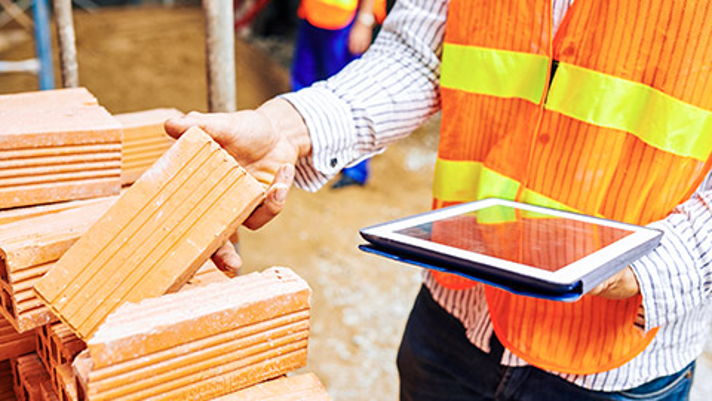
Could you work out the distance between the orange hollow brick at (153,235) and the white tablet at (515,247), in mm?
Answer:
Around 310 millimetres, point to point.
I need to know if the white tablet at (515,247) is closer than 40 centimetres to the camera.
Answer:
No.
